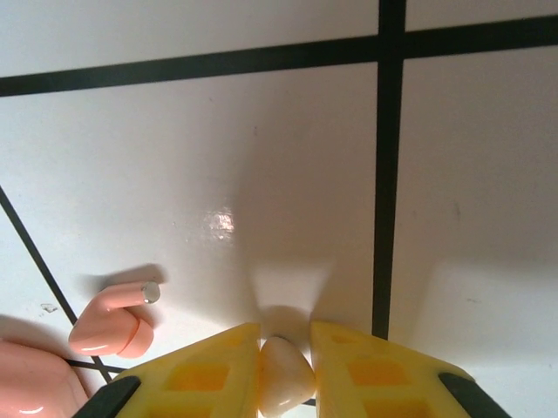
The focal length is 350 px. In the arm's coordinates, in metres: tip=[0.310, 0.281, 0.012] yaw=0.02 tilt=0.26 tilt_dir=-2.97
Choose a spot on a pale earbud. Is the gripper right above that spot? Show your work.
Pale earbud: at (283, 379)
Where the gripper would land: (286, 339)
Error right in the image ~ 0.002 m
Error up in the image ~ -0.002 m
Image right, in the arm's axes = (cos(yaw), sin(yaw)) = (cos(0.02), sin(0.02)) = (1.000, 0.020)
Image up, in the arm's axes = (-sin(yaw), cos(yaw)) = (-0.020, 1.000)
Move = error right * image right + error up * image up = 0.002 * (1.000, 0.020) + (-0.002) * (-0.020, 1.000) = (0.002, -0.002) m
Goal = tip + move = (0.310, 0.281) + (0.002, -0.002) = (0.312, 0.279) m
Distance to move = sqrt(0.002**2 + (-0.002)**2) = 0.003 m
Lined up (within 0.02 m)? 0.003 < 0.02, so yes
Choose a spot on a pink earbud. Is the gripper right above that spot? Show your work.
Pink earbud: at (114, 318)
Where the gripper would land: (286, 339)
Error right in the image ~ -0.048 m
Error up in the image ~ 0.003 m
Image right, in the arm's axes = (cos(yaw), sin(yaw)) = (cos(0.02), sin(0.02)) = (1.000, 0.020)
Image up, in the arm's axes = (-sin(yaw), cos(yaw)) = (-0.020, 1.000)
Move = error right * image right + error up * image up = -0.048 * (1.000, 0.020) + 0.003 * (-0.020, 1.000) = (-0.048, 0.002) m
Goal = tip + move = (0.310, 0.281) + (-0.048, 0.002) = (0.262, 0.283) m
Distance to move = sqrt((-0.048)**2 + 0.002**2) = 0.048 m
Lined up (within 0.02 m)? 0.048 >= 0.02, so no
